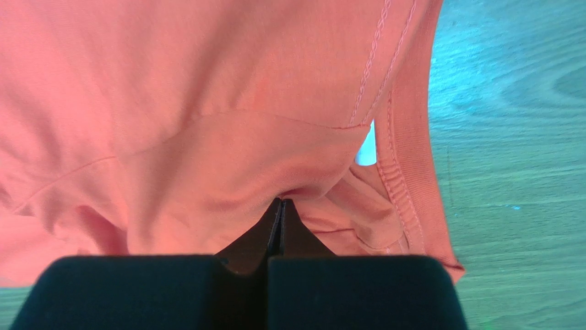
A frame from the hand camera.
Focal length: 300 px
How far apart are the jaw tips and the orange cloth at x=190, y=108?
6.6 centimeters

